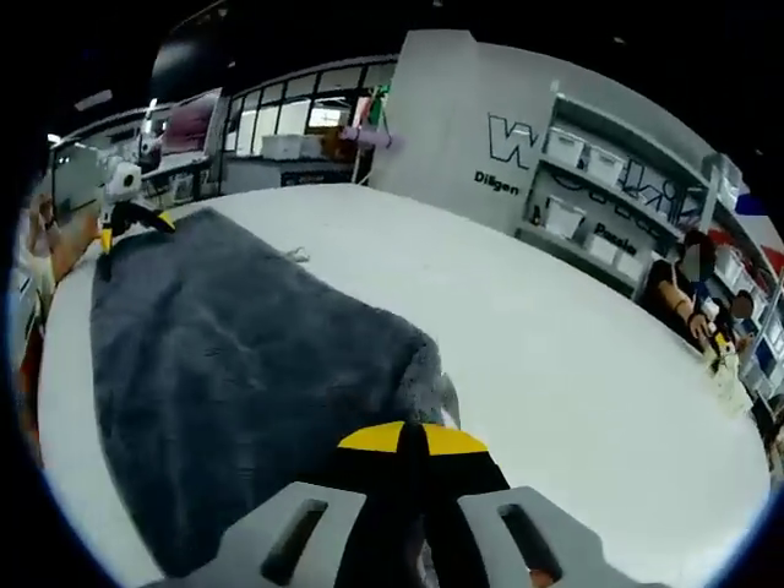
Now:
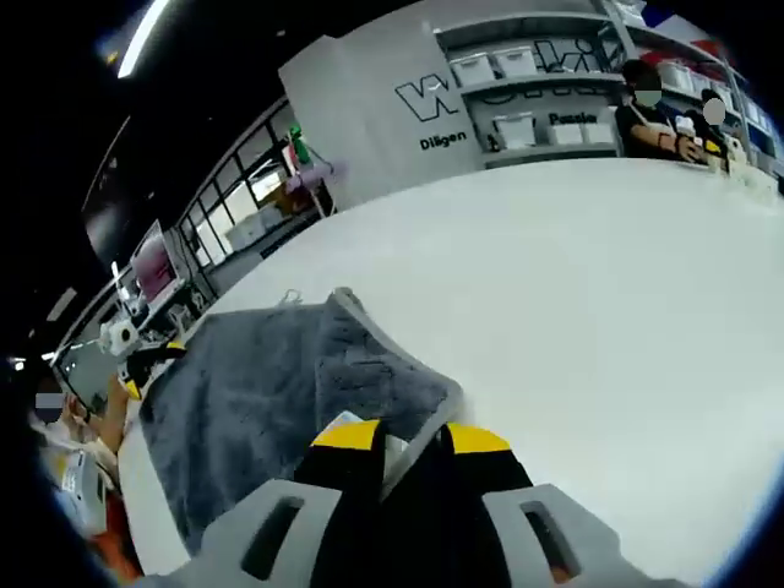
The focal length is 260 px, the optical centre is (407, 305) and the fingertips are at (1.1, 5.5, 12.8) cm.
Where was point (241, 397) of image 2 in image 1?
[215, 325]
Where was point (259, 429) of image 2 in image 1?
[226, 375]
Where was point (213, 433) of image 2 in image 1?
[171, 341]
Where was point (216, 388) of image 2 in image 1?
[189, 295]
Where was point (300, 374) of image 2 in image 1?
[283, 342]
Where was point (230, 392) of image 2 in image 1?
[204, 311]
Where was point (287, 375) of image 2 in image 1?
[269, 334]
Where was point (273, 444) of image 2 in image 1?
[236, 395]
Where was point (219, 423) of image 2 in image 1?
[181, 335]
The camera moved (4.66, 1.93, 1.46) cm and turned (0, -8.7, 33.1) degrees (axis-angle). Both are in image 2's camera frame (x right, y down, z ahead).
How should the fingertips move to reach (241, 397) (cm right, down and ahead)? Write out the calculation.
Same point in image 1: (215, 325)
Lens distortion: significant, but it mostly cancels in the depth
With the camera's turn undone = (215, 325) rotated by (0, 8.7, -33.1) degrees = (306, 406)
Shift in x = 306 - 241 = 65 px
Pixels from centre = 306 - 407 = -101 px
Depth = (focal length * move right - pixels from centre * move ahead) / shift = (260 * 4.66 - (-101) * 1.46) / 65 = (1211.6 - (-147.46)) / 65 = 1359.06 / 65 = 20.9 cm
Right of the camera: about -16.5 cm
Down from the camera: about 9.2 cm
From the fingertips = (right, down, depth) - fingertips = (-16.5, 9.2, 20.9) - (1.1, 5.5, 12.8) = (-17.6, 3.7, 8.1) cm
Between the fingers? no
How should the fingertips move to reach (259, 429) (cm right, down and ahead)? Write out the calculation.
Same point in image 1: (226, 375)
Lens distortion: too large to triangulate
Depth: about 16.6 cm
Right of the camera: about -11.8 cm
Down from the camera: about 9.9 cm
From the fingertips = (right, down, depth) - fingertips = (-11.8, 9.9, 16.6) - (1.1, 5.5, 12.8) = (-12.9, 4.4, 3.8) cm
Between the fingers? no
